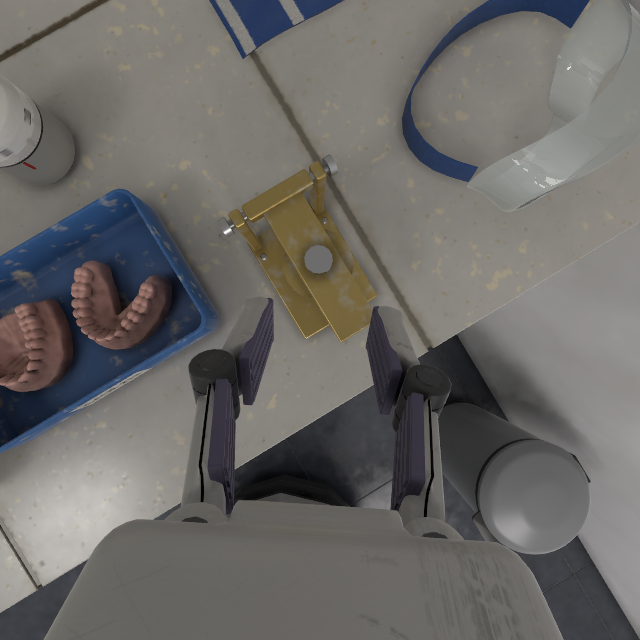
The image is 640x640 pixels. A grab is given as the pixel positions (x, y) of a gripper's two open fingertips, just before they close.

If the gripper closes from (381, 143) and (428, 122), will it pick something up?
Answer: Yes

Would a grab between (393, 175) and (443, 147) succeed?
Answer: Yes

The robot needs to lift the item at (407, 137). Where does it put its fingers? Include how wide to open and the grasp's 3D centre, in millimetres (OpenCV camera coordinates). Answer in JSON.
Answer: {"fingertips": [[393, 174], [439, 143]], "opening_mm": 48, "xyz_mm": [82, -138, 259]}

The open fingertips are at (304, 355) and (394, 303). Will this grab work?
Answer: No

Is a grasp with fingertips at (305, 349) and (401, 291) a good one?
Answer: No

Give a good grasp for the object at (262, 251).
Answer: [[258, 282], [359, 227]]

